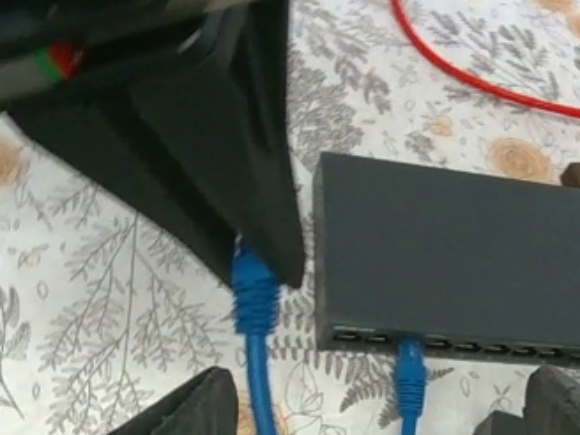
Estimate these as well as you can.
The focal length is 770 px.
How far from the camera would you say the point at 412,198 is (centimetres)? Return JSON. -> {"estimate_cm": 37.9}
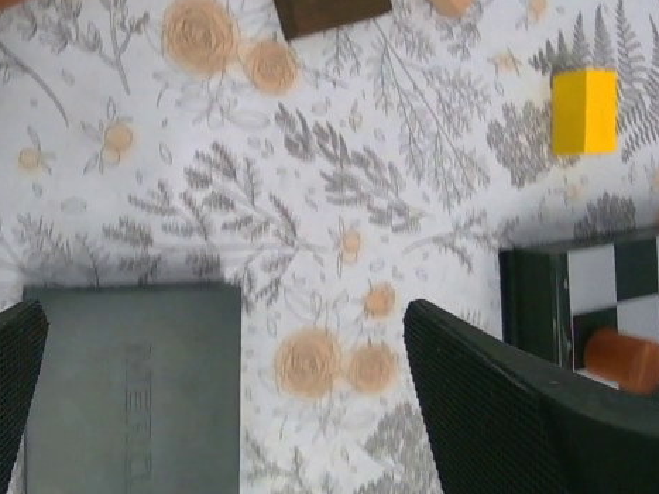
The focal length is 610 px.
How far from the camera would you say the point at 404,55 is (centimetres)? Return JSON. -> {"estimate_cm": 34.8}
